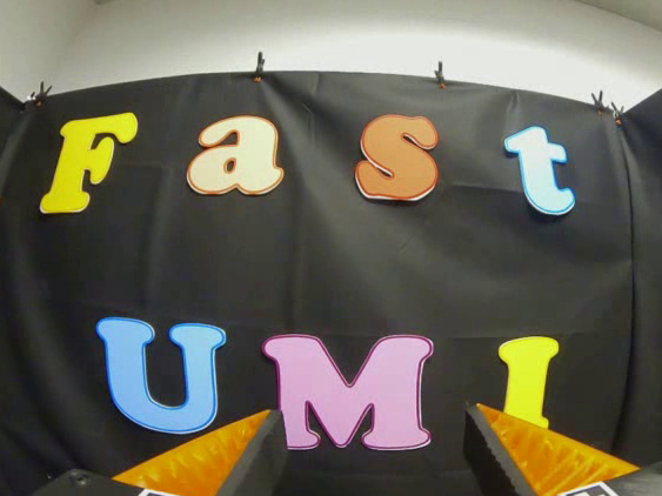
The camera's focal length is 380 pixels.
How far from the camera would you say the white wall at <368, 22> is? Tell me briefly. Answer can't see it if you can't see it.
The camera is separated from the white wall at <368, 22> by 168.9cm.
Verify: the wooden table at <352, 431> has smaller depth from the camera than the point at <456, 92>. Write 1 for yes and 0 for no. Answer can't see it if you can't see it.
can't see it
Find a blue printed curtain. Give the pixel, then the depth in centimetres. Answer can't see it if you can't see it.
can't see it
